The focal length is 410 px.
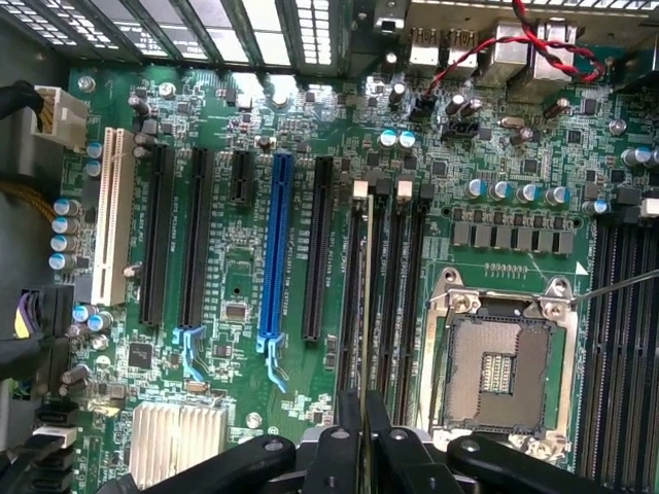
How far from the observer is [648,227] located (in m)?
0.194

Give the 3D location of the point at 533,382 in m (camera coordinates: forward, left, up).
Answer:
(0.203, -0.104, -0.066)

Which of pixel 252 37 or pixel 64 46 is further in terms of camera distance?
pixel 64 46

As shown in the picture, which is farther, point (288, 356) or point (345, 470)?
point (288, 356)

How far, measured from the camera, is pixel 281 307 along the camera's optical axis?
0.206 metres

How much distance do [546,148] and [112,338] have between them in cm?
24.2

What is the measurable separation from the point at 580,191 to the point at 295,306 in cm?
15.6

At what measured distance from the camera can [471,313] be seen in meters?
0.203

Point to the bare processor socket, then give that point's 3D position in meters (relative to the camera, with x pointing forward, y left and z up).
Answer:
(500, 360), at (0.204, -0.087, -0.055)

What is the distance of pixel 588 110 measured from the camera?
202mm

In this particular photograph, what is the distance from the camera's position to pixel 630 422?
20.2 cm

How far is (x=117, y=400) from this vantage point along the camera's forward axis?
0.208m

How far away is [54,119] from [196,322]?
11.4 cm

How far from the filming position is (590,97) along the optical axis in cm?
20.3

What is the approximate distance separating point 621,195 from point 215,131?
0.673 feet

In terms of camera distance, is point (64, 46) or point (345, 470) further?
point (64, 46)

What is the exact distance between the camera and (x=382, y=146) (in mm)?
202

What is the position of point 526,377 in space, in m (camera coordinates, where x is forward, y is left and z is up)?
(0.203, -0.100, -0.063)

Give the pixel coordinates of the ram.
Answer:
(368, 300)
